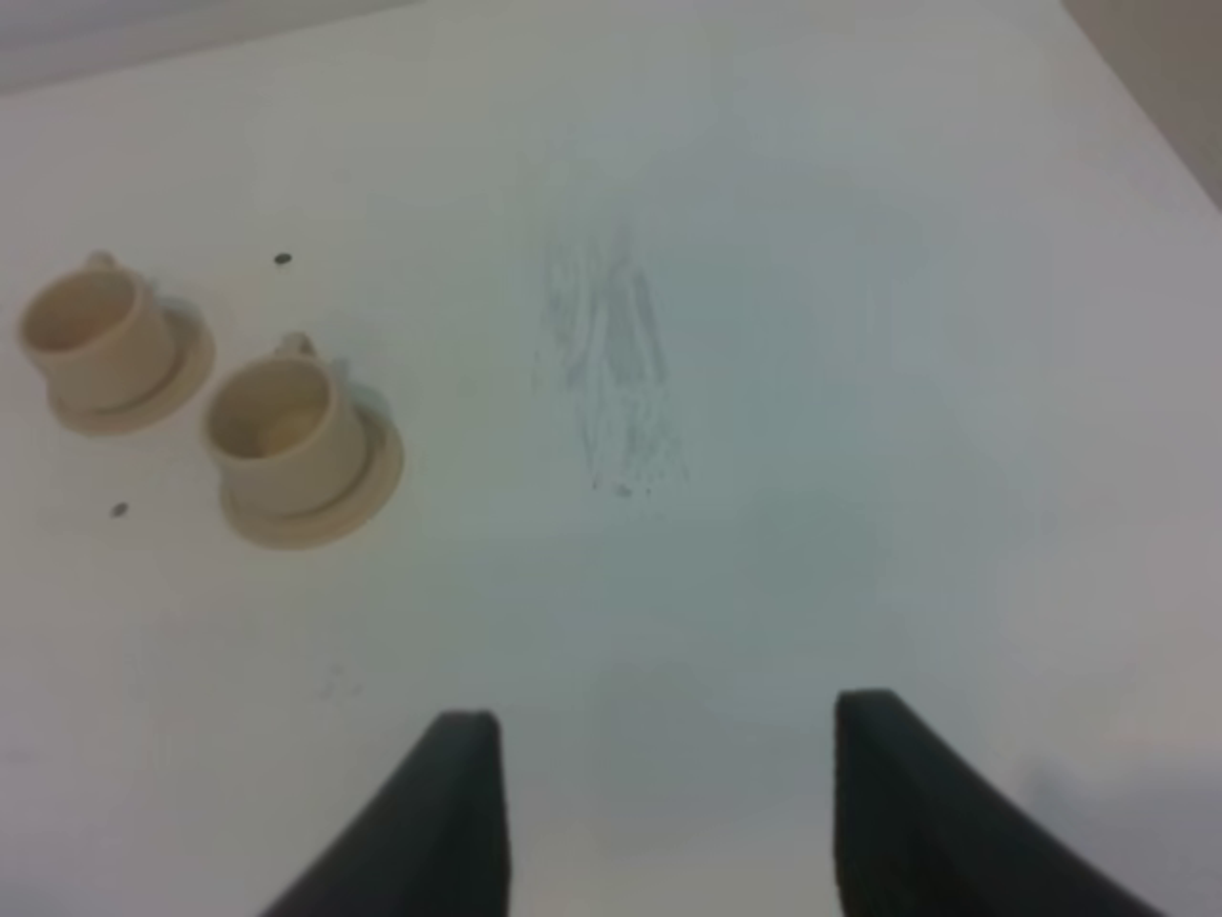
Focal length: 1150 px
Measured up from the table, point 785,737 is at 0.0 cm.
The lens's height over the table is 36.8 cm.
